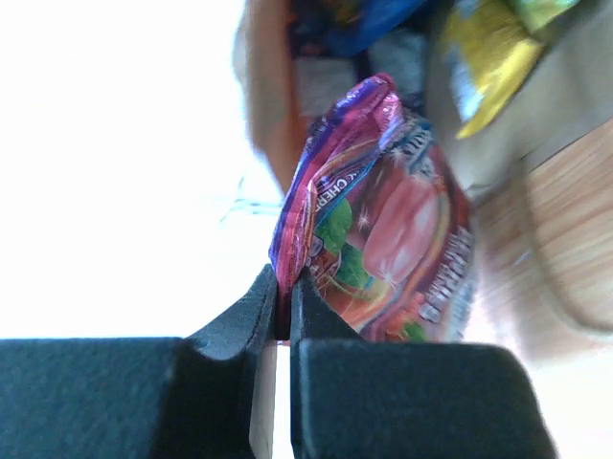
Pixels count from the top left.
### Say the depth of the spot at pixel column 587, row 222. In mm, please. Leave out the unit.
163

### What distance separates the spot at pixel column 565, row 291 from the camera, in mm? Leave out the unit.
169

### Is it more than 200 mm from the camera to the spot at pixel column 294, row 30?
Yes.

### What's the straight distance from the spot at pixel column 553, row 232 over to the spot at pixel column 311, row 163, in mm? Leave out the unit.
128

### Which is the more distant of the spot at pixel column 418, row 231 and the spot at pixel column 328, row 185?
spot at pixel column 418, row 231

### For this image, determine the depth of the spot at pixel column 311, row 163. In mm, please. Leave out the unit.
143

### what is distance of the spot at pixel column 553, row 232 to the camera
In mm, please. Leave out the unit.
180

